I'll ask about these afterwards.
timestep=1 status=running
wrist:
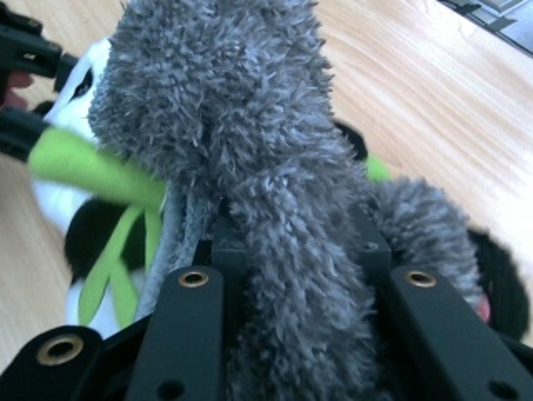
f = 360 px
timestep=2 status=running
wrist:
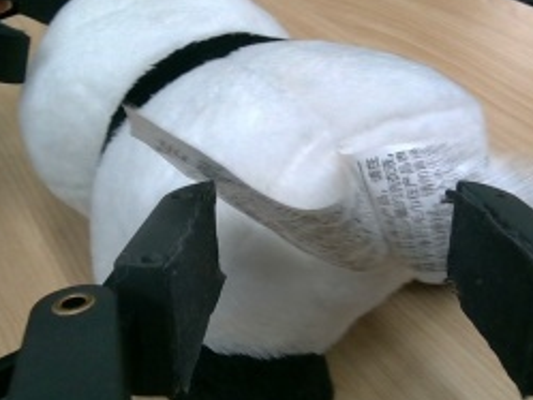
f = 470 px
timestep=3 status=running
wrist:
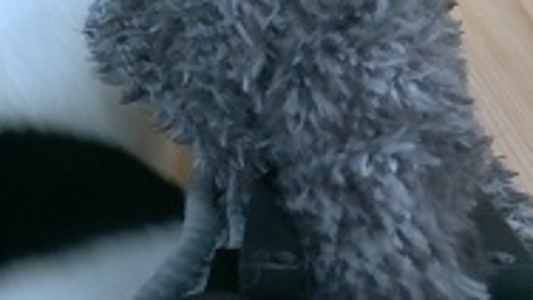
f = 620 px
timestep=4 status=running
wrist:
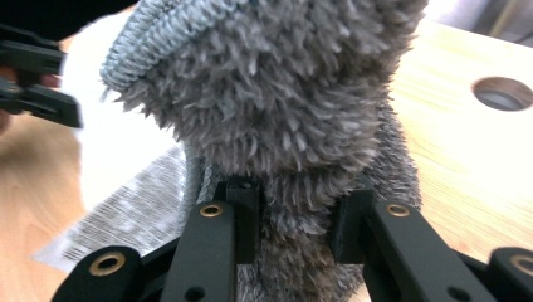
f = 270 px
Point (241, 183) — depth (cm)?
~7.7 centimetres
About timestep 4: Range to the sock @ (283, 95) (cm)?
~6.4 centimetres
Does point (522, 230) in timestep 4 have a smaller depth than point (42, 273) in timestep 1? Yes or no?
yes
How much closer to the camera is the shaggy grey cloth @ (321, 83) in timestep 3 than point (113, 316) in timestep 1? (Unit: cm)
2.5 centimetres
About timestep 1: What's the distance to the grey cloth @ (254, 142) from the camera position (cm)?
~8.5 centimetres
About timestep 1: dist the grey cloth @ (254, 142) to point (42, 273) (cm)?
~20.0 centimetres
